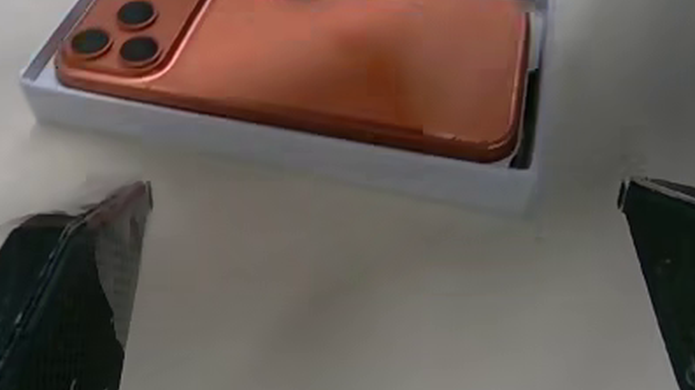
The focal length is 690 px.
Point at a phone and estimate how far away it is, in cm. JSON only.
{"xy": [422, 69], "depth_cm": 22.3}
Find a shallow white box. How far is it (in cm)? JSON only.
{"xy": [504, 187], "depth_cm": 20.8}
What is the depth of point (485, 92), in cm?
21.6
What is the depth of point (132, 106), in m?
0.228
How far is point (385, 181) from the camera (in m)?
0.217
